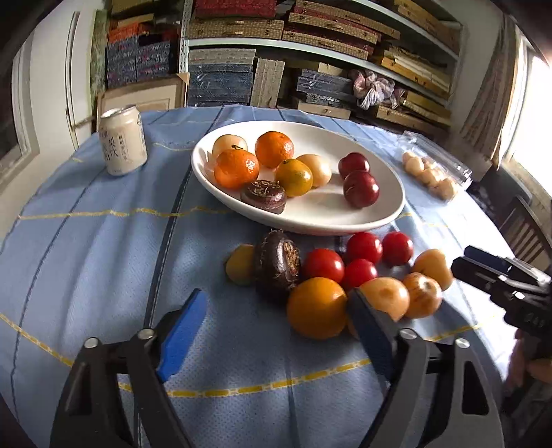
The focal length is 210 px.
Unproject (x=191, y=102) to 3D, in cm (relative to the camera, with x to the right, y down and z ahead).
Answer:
(-52.8, -81.8, 105.4)

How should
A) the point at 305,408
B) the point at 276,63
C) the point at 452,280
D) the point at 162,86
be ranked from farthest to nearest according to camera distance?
the point at 276,63
the point at 162,86
the point at 452,280
the point at 305,408

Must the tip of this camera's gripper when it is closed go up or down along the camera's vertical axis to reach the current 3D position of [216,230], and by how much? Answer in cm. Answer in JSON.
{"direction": "up", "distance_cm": 3.8}

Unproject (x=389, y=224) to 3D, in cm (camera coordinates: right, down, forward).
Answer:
(13.0, -1.1, 22.2)

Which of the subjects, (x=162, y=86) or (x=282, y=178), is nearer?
(x=282, y=178)

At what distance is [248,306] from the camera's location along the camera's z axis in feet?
0.45

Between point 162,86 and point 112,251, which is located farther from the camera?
point 162,86

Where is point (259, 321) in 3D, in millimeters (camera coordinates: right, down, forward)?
(-12, 58, 132)

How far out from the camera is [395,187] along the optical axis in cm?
23.0

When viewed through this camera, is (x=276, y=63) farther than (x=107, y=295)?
Yes

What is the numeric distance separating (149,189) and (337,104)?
131.0 cm

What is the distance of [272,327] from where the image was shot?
13.0cm

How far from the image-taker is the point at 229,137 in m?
0.21

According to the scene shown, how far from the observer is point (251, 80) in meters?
1.02

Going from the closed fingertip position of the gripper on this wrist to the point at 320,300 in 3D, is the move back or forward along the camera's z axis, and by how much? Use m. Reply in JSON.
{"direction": "back", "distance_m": 0.019}

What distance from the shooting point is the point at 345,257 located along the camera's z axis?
7.08 inches

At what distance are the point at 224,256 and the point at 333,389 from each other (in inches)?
4.95

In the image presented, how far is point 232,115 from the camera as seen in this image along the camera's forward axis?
0.44m

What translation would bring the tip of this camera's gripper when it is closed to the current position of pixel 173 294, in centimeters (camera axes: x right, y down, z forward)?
(-7.3, 0.8, 0.2)

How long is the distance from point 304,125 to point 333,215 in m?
0.20

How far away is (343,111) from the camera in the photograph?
1157 mm

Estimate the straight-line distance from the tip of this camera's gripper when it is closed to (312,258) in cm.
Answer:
3.4

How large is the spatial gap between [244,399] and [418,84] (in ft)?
5.64

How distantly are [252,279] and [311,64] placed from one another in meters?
1.38

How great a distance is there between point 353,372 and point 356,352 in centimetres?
1.5

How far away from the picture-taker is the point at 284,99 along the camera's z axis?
1207 mm

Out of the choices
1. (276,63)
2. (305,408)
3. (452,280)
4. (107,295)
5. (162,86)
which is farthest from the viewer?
(276,63)
